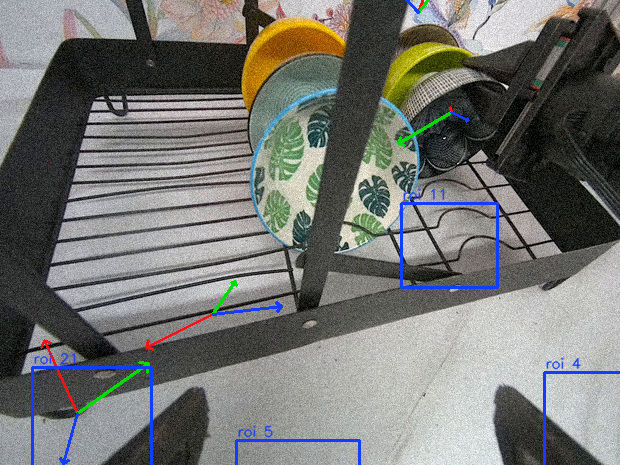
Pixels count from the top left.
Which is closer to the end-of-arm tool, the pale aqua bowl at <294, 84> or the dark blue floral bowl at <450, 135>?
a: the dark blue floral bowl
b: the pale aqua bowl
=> b: the pale aqua bowl
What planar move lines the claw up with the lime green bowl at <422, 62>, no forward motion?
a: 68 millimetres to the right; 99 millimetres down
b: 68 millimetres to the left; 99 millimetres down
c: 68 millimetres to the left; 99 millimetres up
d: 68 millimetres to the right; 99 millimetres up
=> d: 68 millimetres to the right; 99 millimetres up
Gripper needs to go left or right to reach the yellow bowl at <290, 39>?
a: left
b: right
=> a: left
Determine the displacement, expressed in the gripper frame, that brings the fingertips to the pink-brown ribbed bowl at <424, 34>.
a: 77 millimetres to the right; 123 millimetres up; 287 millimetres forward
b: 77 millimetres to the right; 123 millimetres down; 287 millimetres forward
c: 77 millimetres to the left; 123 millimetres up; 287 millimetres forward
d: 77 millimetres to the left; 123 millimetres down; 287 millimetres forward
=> a: 77 millimetres to the right; 123 millimetres up; 287 millimetres forward
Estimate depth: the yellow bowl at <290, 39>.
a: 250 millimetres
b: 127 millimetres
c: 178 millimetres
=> a: 250 millimetres
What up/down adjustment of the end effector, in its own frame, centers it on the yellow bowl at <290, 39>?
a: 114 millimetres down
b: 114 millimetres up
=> b: 114 millimetres up
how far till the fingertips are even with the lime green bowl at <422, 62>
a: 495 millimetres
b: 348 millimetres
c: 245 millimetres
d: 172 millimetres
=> c: 245 millimetres
